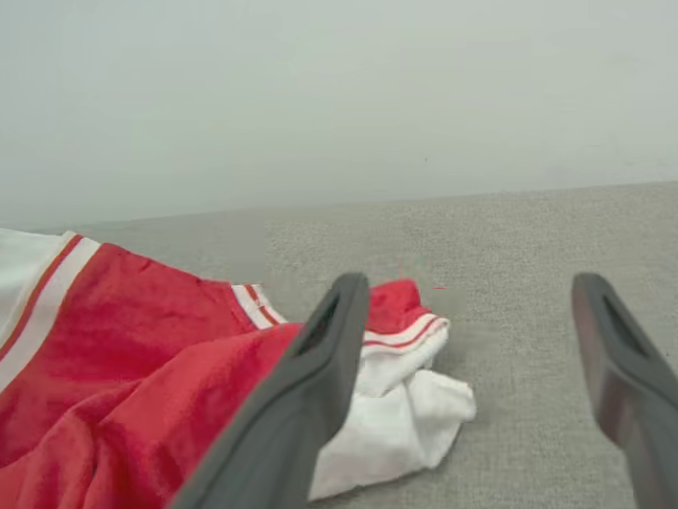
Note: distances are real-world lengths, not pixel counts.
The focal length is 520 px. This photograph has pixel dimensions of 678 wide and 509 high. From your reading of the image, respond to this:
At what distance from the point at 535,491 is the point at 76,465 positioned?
0.183 m

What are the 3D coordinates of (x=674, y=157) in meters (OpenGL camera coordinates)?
(0.394, 0.118, -0.537)

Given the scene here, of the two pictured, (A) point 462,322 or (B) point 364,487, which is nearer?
(B) point 364,487

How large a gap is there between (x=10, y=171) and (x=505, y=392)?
78.1cm

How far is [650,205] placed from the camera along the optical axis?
36.6cm

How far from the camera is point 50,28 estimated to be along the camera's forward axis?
66.7cm

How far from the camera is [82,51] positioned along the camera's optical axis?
67.2 cm

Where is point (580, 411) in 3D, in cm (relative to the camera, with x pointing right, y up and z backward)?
(11.4, -7.5, -22.5)

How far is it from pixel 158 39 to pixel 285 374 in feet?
2.103

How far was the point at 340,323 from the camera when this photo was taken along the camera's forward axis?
0.311ft

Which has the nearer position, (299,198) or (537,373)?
(537,373)

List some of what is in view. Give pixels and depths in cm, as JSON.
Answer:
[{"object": "garment", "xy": [58, 391], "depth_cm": 29.2}]

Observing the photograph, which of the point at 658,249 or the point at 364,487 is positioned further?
the point at 658,249

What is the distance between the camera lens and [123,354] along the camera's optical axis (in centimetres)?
30.4

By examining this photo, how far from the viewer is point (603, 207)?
37.8 centimetres

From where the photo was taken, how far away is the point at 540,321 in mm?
279

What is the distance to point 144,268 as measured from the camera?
0.316m

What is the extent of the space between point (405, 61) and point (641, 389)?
55.5 centimetres
